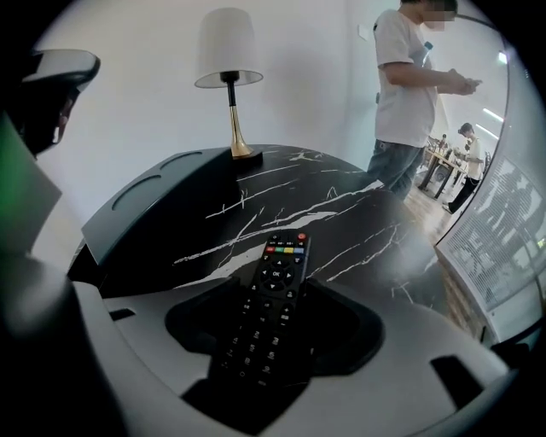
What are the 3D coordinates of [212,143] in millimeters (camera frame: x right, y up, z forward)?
(-254, 308, 471)

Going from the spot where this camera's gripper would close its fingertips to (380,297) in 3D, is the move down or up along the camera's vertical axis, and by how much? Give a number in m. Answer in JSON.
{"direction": "down", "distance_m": 0.024}

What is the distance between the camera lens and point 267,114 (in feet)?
1.553

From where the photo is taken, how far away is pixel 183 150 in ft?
1.426

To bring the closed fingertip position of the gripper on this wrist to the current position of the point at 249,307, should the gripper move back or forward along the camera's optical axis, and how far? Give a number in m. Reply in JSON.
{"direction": "back", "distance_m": 0.020}

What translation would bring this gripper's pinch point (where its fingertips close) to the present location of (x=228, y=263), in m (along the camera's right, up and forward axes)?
(-0.040, 0.005, 0.020)

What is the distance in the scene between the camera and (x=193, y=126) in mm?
397

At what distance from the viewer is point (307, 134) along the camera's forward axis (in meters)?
0.598

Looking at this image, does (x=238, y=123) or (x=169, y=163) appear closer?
(x=169, y=163)

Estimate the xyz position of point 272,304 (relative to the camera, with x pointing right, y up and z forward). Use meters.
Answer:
(0.000, -0.066, 0.086)

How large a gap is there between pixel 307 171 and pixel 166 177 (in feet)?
0.867

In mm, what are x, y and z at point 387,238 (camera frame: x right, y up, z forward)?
(153, -29, 137)

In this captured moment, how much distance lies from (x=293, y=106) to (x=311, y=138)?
20.1 centimetres

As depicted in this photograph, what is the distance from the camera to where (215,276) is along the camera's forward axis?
0.115 m

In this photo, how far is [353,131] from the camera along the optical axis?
26.11 inches

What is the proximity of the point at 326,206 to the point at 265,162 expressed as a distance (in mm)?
214

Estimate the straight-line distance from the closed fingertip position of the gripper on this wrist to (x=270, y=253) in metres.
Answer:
0.023

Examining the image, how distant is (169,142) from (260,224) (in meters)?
0.550

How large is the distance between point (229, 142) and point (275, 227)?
509 millimetres

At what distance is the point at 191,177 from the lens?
0.137m

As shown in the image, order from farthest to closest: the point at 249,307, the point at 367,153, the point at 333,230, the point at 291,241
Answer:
1. the point at 367,153
2. the point at 333,230
3. the point at 291,241
4. the point at 249,307

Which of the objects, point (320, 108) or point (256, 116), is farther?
point (320, 108)

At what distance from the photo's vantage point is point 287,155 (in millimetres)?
363

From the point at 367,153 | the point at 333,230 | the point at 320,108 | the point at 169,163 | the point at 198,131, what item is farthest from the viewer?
the point at 367,153

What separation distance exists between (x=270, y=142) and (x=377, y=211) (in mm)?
544

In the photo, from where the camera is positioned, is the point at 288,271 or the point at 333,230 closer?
the point at 288,271

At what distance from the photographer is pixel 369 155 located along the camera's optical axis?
2.766ft
